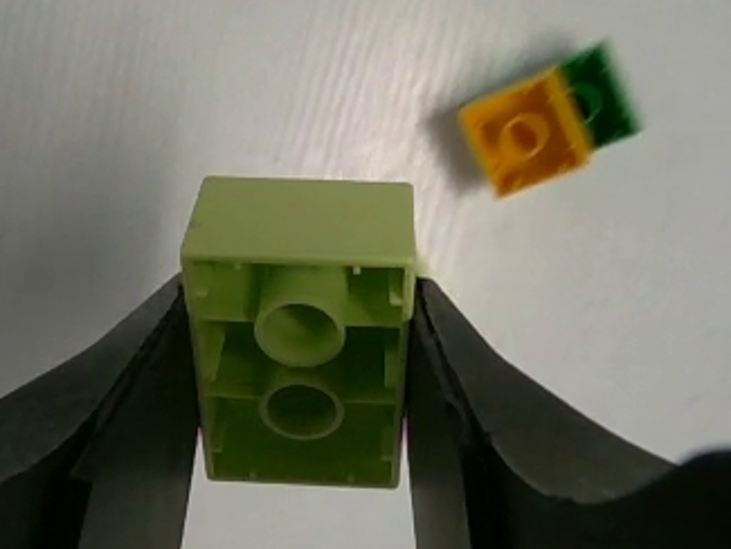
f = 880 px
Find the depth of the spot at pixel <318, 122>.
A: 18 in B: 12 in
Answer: B: 12 in
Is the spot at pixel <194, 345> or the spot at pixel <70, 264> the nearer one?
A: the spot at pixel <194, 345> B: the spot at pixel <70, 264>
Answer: A: the spot at pixel <194, 345>
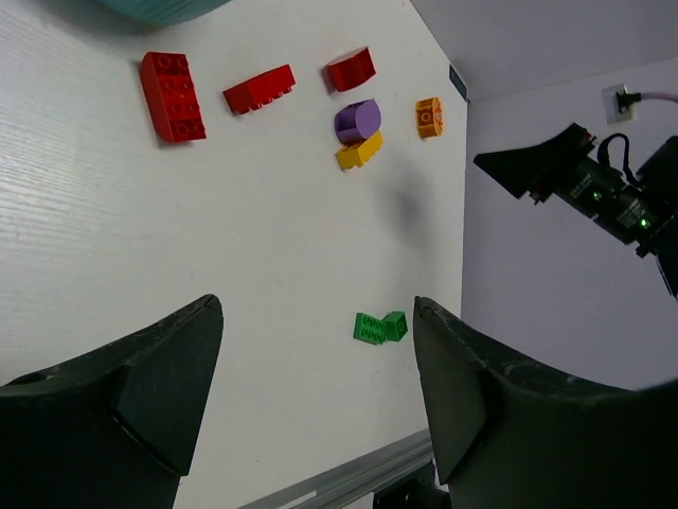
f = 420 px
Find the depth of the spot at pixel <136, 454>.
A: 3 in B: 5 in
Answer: A: 3 in
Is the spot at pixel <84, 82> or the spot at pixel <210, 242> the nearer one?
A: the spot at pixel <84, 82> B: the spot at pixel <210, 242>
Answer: A: the spot at pixel <84, 82>
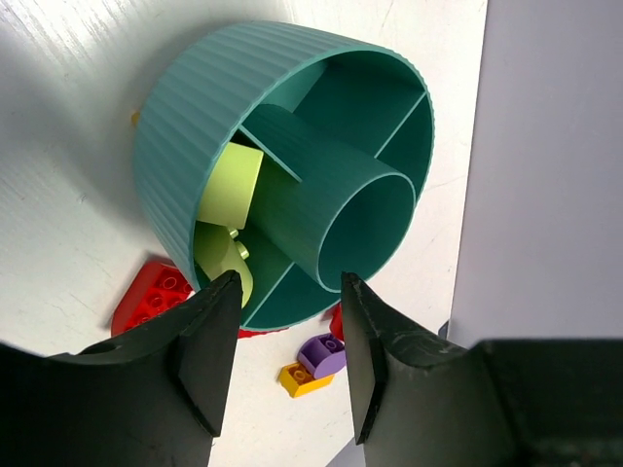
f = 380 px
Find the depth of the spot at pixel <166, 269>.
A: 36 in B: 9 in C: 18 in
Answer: B: 9 in
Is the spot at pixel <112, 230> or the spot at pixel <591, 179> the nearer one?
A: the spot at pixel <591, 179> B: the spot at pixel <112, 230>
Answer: B: the spot at pixel <112, 230>
